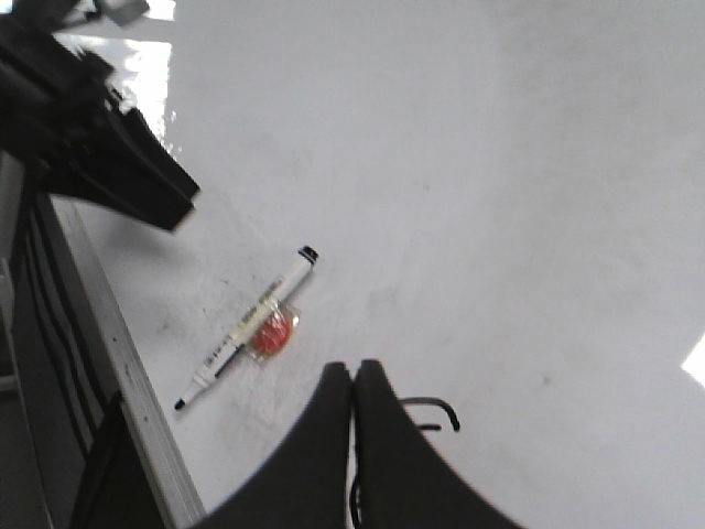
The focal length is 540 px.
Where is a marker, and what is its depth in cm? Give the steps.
Pixel: (284, 285)
Edges: (176, 409), (314, 250)
Apparent span = √((314 − 176)² + (409 − 250)²) = 211 px
Physical span ≈ 14.1 cm
Distance from the camera = focal length × physical span ÷ apparent span = 540 × 14.1 ÷ 211 = 36.1 cm
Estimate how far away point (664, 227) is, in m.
0.329
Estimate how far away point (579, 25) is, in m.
0.431
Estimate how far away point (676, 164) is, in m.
0.347
